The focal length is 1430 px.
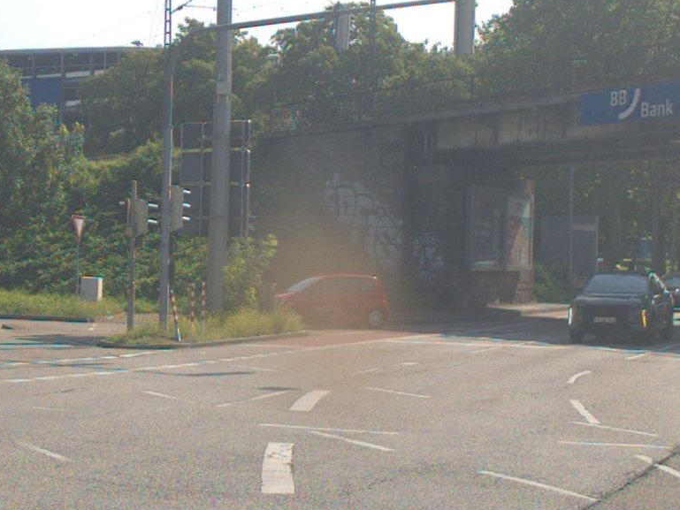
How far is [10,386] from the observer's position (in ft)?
62.6

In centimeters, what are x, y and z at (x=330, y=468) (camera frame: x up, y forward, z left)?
(-169, 1196, 8)

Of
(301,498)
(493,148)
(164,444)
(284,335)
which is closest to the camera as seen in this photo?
(301,498)

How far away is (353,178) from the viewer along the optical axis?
52.5m

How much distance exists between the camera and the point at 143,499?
10.1 metres

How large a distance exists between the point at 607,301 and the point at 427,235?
1596 centimetres

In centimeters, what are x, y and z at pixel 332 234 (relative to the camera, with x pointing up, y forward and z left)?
(70, 5267, 30)

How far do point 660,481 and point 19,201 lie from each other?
42.0 m

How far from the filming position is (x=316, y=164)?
179 ft

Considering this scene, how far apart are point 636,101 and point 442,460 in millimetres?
29182

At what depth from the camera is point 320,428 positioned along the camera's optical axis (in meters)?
14.8

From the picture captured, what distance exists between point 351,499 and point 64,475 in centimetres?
243

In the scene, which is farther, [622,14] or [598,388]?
[622,14]

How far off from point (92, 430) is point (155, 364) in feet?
31.6

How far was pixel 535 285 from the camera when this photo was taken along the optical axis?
202 ft

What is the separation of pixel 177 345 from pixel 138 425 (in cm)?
1367

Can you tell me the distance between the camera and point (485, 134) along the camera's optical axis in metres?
47.9

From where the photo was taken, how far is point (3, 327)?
35.2m

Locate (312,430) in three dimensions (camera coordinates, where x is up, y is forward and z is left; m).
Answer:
(-1.73, 14.89, 0.29)

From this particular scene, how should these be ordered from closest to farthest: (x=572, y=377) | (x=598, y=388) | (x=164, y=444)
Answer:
(x=164, y=444)
(x=598, y=388)
(x=572, y=377)

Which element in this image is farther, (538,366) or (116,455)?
(538,366)

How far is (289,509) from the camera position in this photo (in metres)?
9.88

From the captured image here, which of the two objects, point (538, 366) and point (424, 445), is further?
point (538, 366)
